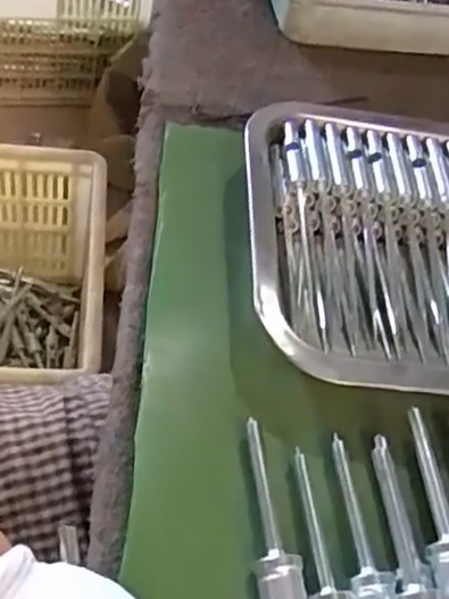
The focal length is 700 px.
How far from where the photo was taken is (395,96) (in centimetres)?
52.4

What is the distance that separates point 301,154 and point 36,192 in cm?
54.3

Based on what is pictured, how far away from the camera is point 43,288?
37.92 inches

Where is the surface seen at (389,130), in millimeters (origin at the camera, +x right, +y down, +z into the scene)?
(98, -101, 422)

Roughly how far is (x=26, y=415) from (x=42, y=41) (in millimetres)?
824

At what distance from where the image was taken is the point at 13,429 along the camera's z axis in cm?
44.4

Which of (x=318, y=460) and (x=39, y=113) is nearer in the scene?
(x=318, y=460)

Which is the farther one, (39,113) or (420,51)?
(39,113)

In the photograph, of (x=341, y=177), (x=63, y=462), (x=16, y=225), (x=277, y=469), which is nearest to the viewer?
(x=277, y=469)

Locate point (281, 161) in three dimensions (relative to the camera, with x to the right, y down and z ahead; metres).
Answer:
(0.032, -0.078, 0.396)

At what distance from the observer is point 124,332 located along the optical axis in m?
0.352

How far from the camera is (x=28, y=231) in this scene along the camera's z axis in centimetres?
91.2

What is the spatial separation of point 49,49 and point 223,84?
29.57 inches

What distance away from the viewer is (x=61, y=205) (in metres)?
0.879

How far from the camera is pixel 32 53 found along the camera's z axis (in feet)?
3.647

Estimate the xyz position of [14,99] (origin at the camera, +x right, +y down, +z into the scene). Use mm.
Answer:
(-360, -342, 1171)

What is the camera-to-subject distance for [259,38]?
0.504 metres

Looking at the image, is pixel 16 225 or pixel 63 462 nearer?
pixel 63 462

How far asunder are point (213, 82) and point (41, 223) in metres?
0.497

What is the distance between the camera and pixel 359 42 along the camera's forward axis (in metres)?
0.525

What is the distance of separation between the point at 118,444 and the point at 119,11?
997mm

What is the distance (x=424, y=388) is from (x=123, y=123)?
926 mm

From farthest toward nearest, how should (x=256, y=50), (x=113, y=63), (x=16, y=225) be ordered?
(x=113, y=63), (x=16, y=225), (x=256, y=50)
